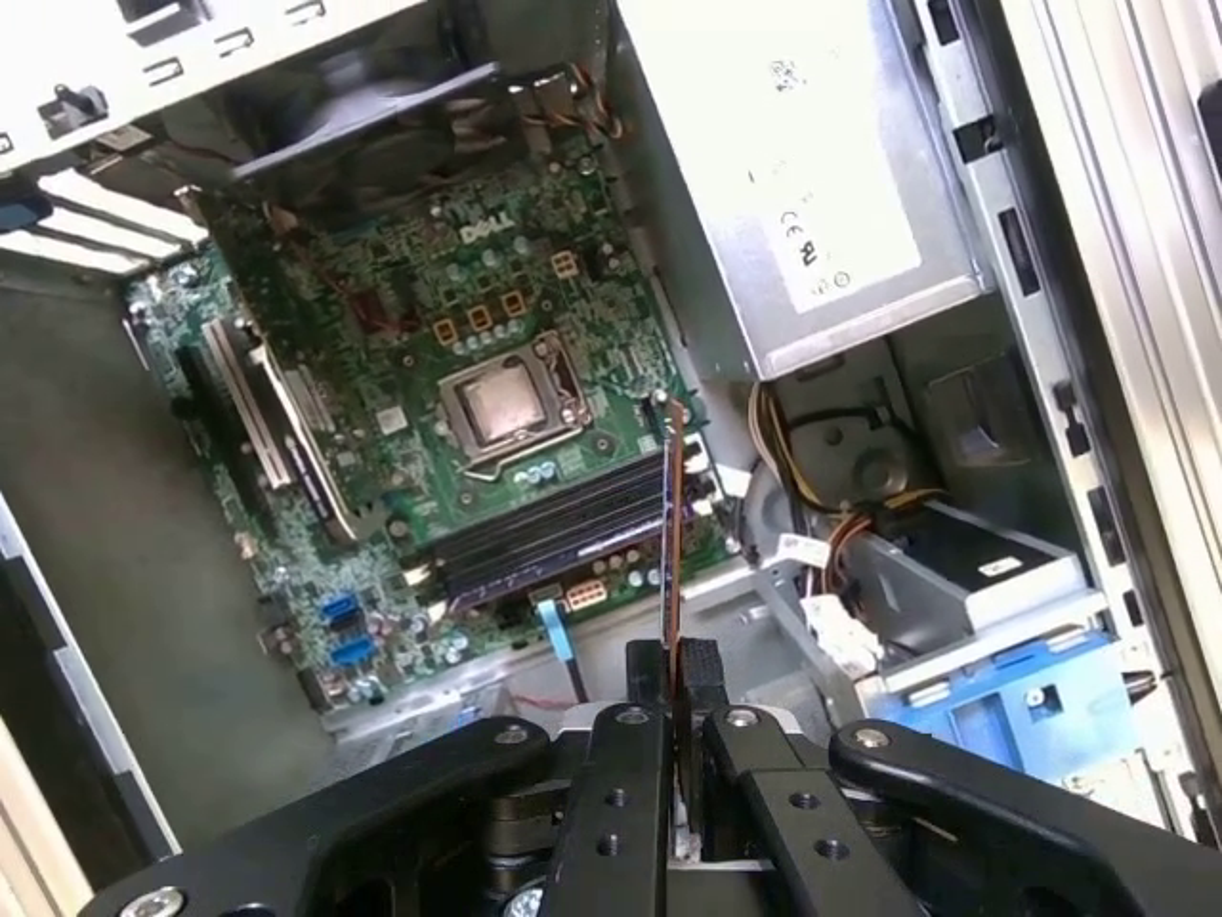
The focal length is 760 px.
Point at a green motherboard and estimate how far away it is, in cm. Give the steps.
Position in the image: (468, 352)
Edges: (210, 482), (655, 304)
Size in the image = √((655 - 210)² + (482 - 304)²) = 479 px
Physical size ≈ 24.4 cm
Depth = focal length · physical size / size in the image = 760 · 24.4 / 479 = 38.7 cm
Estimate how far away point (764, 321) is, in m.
0.239
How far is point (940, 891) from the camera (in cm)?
10.5
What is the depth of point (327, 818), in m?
0.093
